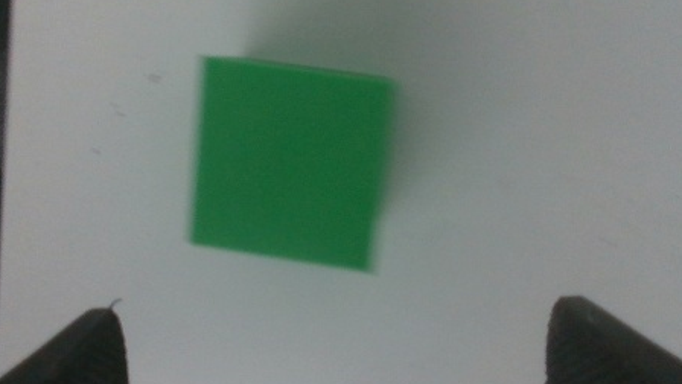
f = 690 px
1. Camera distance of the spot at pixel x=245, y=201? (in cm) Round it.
19 cm.
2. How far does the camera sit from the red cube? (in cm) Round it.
Not in this picture.
